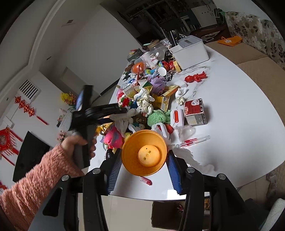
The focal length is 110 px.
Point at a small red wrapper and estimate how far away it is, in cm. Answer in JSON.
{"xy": [146, 181], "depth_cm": 27.9}
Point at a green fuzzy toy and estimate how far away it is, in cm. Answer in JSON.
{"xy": [157, 117], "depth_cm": 32.9}
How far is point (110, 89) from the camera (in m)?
3.785
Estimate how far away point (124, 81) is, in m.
0.881
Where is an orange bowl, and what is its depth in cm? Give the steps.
Location: (144, 153)
Opposite edges: (144, 129), (144, 176)
Apparent size = 176 - 129 = 47 px
Actual size ≈ 5.1 cm
Depth = focal length * actual size / apparent size = 110 * 5.1 / 47 = 11.9 cm
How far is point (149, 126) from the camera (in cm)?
36.5
